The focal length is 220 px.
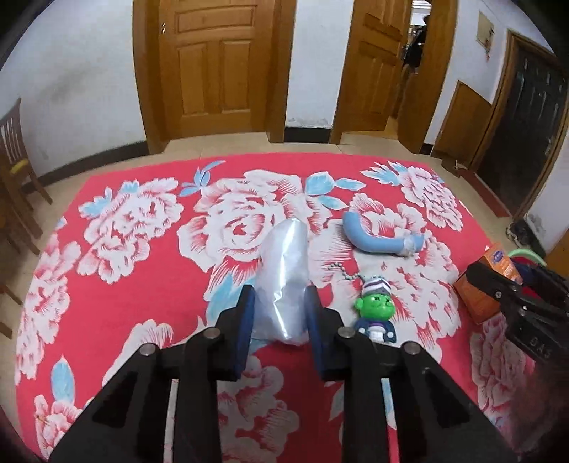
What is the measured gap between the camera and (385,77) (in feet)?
4.733

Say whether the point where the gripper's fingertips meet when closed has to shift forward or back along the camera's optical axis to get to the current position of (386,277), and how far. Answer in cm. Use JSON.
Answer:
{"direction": "forward", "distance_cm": 1.9}

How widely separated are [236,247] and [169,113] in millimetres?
1631

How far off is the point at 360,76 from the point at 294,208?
1823 mm

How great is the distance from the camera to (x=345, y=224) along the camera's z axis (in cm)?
16.3

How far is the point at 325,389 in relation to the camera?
0.322 feet

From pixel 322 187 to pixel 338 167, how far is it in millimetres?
51

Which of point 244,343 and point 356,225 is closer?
point 244,343

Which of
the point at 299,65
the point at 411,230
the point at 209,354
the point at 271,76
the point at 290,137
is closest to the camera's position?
the point at 209,354

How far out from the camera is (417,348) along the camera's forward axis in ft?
0.205

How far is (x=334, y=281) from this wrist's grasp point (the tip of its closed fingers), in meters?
0.039

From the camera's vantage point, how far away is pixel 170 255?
0.150m

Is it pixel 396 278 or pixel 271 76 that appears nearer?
pixel 396 278

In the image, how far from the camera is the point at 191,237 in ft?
0.535

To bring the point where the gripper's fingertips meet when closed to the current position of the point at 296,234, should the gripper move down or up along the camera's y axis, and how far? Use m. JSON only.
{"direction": "up", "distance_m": 0.035}

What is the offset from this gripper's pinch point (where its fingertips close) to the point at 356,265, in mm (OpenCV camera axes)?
(55, -13, 25)

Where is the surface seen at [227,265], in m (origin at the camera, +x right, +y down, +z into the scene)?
(-0.038, 0.021, 0.149)

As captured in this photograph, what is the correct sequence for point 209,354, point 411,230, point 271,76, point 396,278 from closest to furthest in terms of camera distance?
point 209,354, point 396,278, point 411,230, point 271,76

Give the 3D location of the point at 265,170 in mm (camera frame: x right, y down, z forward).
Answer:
(-18, -72, 233)

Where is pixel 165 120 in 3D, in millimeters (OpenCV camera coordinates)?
(-859, -844, 1280)

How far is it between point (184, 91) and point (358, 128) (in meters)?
1.500

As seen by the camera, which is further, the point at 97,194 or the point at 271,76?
the point at 271,76

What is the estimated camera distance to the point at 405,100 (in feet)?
5.241

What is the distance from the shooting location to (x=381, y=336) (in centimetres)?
11.0

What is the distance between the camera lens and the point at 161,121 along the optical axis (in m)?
1.233

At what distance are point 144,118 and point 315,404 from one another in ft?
5.251

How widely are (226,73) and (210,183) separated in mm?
1443
